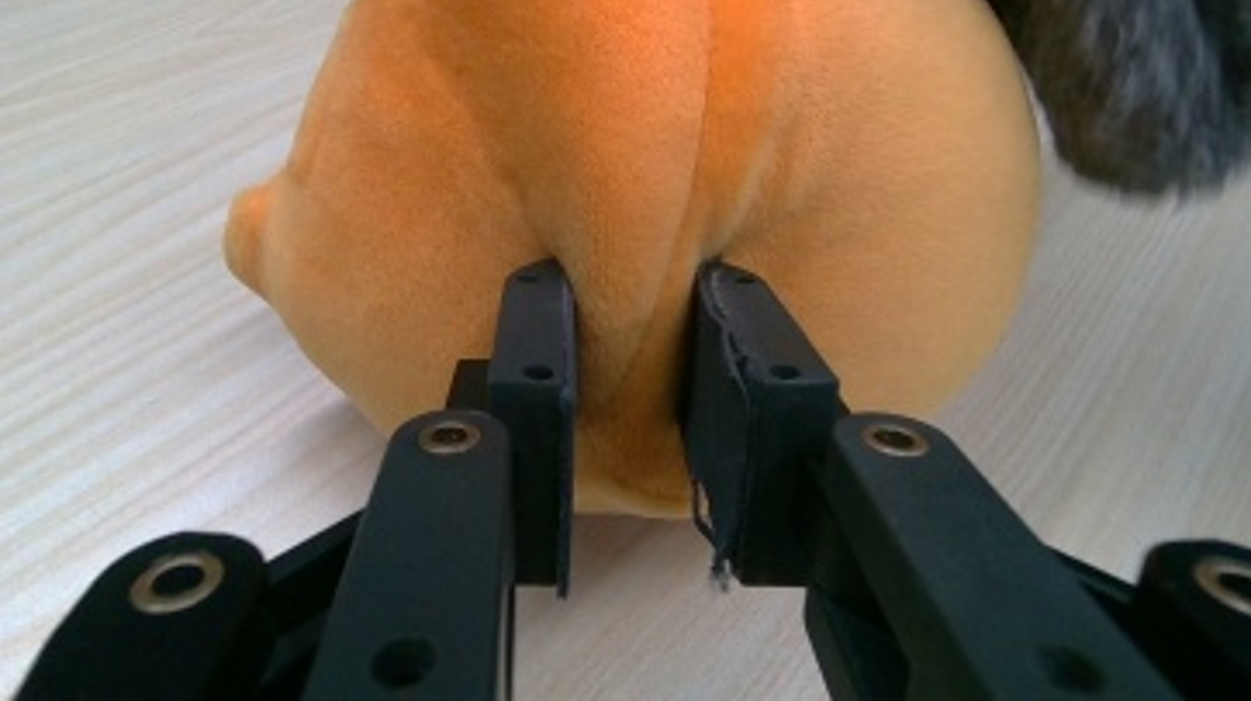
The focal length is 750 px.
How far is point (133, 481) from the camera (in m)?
0.158
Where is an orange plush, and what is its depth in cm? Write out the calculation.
Pixel: (672, 70)
Edge pixels: (350, 11), (978, 361)
Size in the image = √((978 − 350)² + (361 − 11)²) = 719 px
Real size ≈ 10.7 cm
Depth = focal length × real size / size in the image = 750 × 10.7 / 719 = 11.2 cm
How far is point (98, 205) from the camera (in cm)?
21.2
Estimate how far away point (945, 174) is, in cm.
9.9
